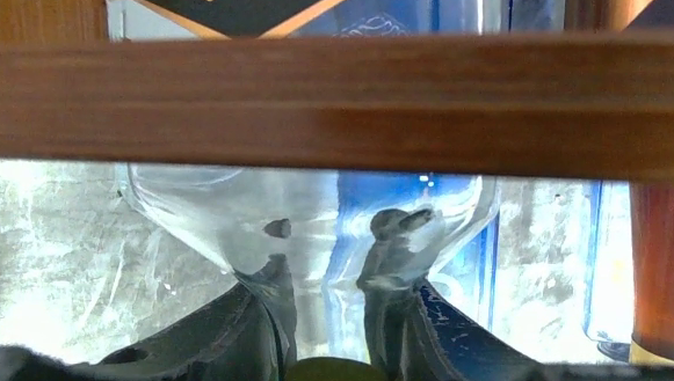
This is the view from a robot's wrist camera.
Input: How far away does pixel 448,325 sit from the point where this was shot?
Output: Roughly 4 inches from the viewpoint.
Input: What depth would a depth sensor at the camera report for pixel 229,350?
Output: Close to 3 inches.
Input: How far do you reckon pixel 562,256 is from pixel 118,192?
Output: Roughly 12 inches.
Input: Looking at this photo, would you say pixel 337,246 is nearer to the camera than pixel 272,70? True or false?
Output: false
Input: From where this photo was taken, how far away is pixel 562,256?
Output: It's about 14 inches away.
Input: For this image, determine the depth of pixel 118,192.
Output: Close to 9 inches.
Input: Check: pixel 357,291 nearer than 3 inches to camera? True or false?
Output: false
